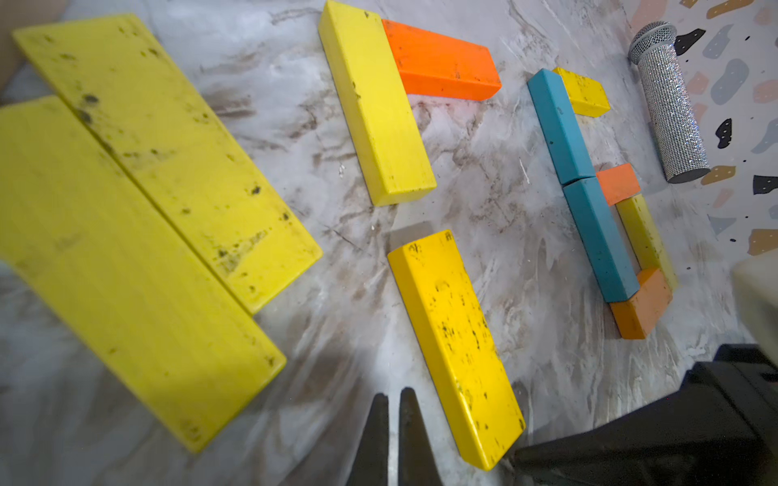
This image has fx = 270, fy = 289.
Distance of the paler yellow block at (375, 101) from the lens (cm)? I'd say 12.0cm.
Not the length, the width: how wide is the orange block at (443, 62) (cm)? That'd be about 3.5cm.
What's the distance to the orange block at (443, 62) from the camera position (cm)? Close to 15.4cm.
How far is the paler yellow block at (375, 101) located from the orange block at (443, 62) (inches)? Approximately 2.5in.
